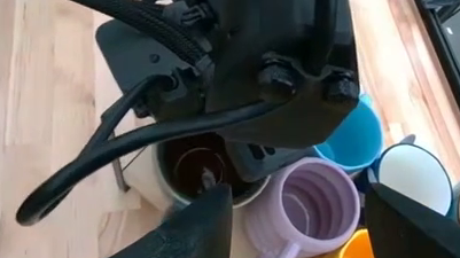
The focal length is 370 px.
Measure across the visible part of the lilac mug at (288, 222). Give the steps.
Real size ≈ 7.0 cm
Opposite edges: (265, 188), (311, 256)
Size in the image = √((311 - 265)² + (256 - 188)²) = 82 px
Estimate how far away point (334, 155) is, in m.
0.456
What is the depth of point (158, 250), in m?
0.064
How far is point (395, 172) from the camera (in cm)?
37.4
